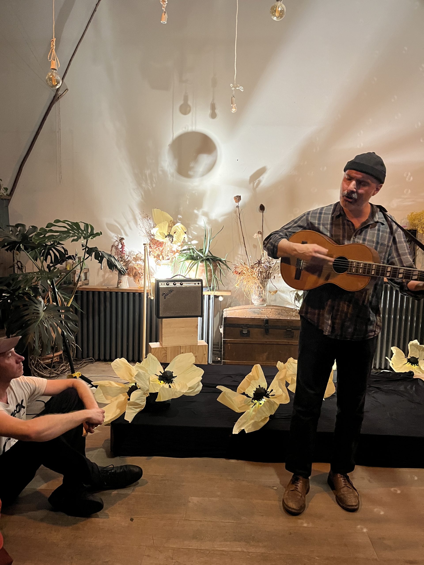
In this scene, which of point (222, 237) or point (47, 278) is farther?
point (222, 237)

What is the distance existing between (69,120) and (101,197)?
0.82m

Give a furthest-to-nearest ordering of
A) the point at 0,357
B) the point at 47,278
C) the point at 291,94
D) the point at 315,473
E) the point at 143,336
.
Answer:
the point at 291,94 > the point at 143,336 > the point at 47,278 > the point at 315,473 > the point at 0,357

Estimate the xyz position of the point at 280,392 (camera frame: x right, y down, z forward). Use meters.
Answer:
(0.38, 0.62, 2.21)

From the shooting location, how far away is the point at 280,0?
240cm

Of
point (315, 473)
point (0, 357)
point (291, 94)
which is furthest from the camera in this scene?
point (291, 94)

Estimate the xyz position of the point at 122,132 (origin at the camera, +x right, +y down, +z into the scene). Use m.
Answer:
(-0.91, -1.53, 4.02)

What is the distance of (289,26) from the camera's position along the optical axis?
12.7 ft

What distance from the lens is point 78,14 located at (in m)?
3.92

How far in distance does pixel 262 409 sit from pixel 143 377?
0.68m

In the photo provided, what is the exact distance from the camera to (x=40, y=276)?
2641mm

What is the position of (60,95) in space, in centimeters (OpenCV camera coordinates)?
(-151, -187, 396)

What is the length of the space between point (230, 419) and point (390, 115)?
340 centimetres

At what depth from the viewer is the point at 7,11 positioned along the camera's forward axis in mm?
3916

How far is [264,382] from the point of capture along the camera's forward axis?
229 centimetres

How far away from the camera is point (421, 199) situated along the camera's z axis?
4004 mm

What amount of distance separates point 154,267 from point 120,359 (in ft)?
5.78

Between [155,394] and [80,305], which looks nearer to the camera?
[155,394]

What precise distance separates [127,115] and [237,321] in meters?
2.35

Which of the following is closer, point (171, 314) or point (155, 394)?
point (155, 394)

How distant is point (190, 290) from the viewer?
11.2 feet

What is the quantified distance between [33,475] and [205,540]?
0.77 meters

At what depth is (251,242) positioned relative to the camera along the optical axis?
13.5 feet
